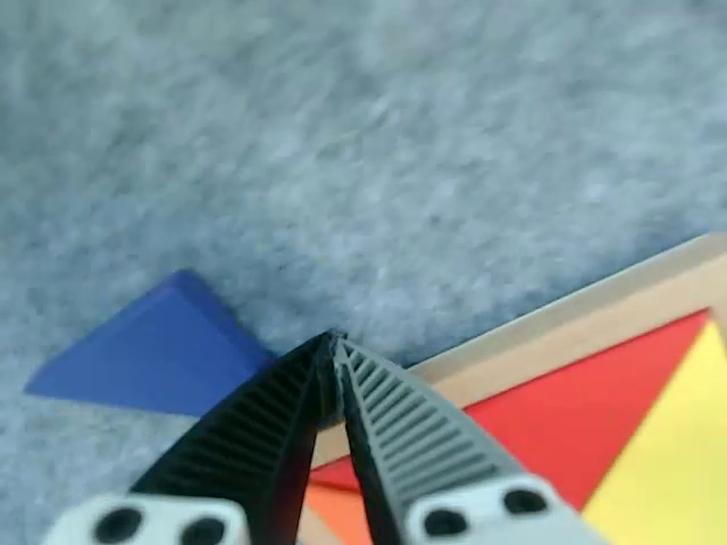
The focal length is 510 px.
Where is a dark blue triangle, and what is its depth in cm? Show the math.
Location: (153, 357)
Edge pixels: (112, 318), (179, 413)
Size in pixels = √((179 - 112)² + (413 - 318)²) = 116 px
Physical size ≈ 2.8 cm
Distance from the camera = focal length · physical size / size in pixels = 510 · 2.8 / 116 = 12.3 cm
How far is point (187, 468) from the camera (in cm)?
8.4
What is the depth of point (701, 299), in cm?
9.6
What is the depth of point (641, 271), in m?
0.101
